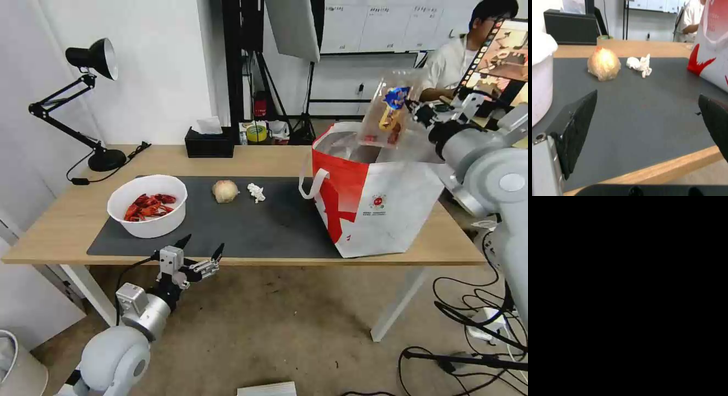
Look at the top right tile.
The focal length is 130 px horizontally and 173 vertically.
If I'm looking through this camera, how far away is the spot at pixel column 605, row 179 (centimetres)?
17.8
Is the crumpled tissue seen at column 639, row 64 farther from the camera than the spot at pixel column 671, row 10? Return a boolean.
False
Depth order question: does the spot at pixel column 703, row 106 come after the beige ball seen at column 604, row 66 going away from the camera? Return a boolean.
False
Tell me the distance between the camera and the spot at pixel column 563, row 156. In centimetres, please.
8.0
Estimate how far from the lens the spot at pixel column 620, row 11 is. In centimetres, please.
281.0
